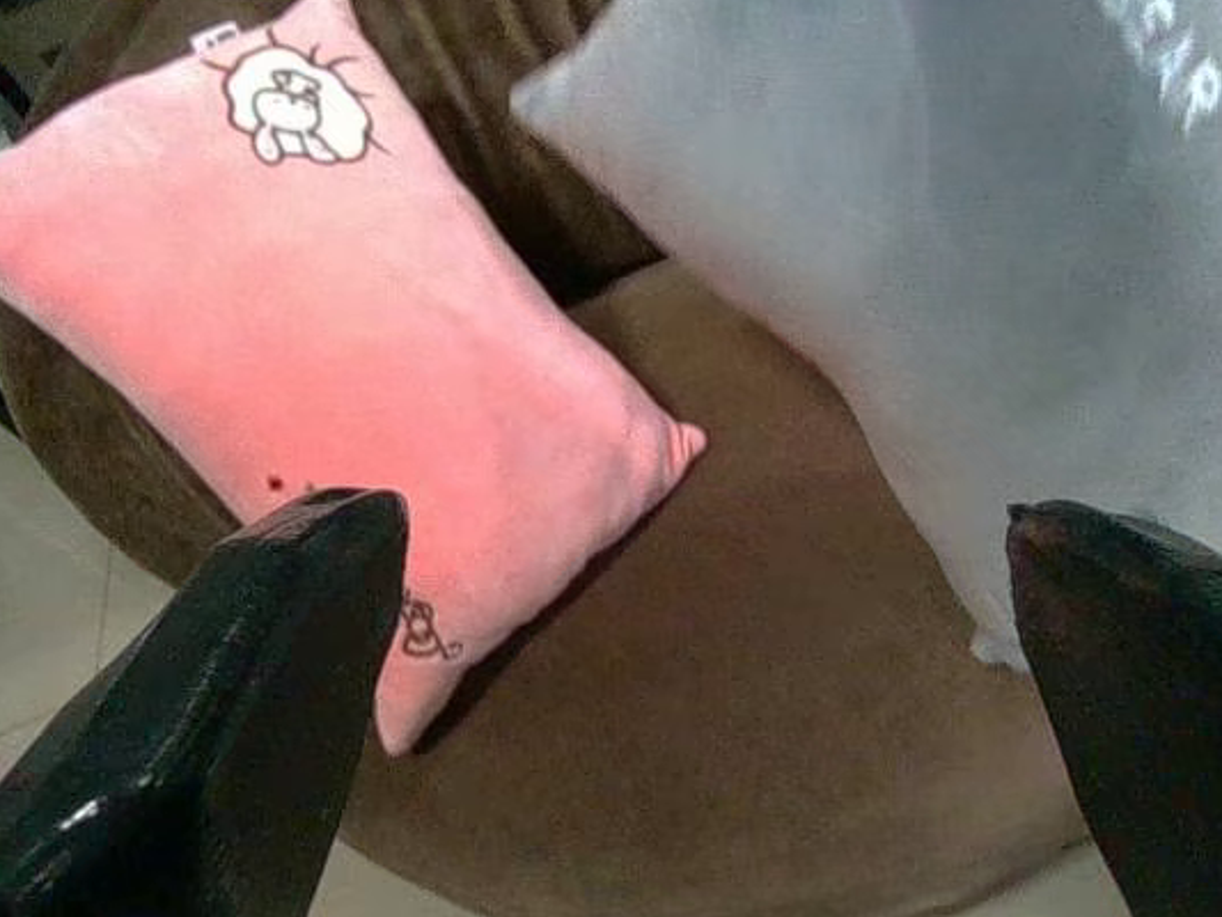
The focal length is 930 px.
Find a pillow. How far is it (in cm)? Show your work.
Position in the image: (241, 230)
Edges: (106, 90), (563, 585)
Size in the image = √((563 − 106)² + (585 − 90)²) = 674 px
Physical size ≈ 36.8 cm
Depth = focal length × physical size ÷ size in the image = 930 × 36.8 ÷ 674 = 50.8 cm
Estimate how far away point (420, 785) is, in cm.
55.5
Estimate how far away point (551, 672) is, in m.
0.555
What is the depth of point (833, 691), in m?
0.511
